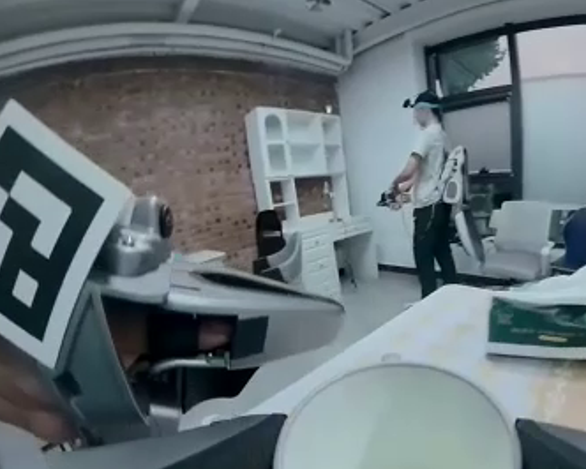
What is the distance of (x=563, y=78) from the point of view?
1444 mm

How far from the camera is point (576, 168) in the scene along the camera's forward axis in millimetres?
1464

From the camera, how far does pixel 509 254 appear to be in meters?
1.72

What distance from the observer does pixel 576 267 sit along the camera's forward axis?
3.697 ft

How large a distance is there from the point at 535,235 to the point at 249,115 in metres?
2.80

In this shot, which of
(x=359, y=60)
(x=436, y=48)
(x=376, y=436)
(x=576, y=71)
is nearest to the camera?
(x=376, y=436)

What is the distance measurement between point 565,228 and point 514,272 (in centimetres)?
57.7

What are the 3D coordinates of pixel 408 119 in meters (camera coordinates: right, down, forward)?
(1.094, -1.245, 2.557)

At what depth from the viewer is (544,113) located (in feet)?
5.42

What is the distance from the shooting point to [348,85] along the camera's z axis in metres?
3.17

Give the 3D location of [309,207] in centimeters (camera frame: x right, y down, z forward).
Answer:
(17.9, -30.5, 308.3)

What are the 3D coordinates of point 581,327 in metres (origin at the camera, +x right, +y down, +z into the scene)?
(0.301, 0.089, 0.160)

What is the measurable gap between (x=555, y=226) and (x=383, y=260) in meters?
1.95

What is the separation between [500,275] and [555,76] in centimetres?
194.0

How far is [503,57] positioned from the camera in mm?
1877

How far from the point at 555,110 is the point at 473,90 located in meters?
0.83

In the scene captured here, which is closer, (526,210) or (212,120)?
(526,210)

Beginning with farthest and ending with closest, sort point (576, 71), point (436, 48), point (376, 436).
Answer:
point (436, 48), point (576, 71), point (376, 436)

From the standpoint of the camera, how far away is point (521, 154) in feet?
6.16

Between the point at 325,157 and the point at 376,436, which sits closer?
the point at 376,436

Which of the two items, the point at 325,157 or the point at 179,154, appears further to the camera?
the point at 325,157

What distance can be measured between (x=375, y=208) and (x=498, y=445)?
10.481 feet

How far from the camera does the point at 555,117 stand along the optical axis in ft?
5.16
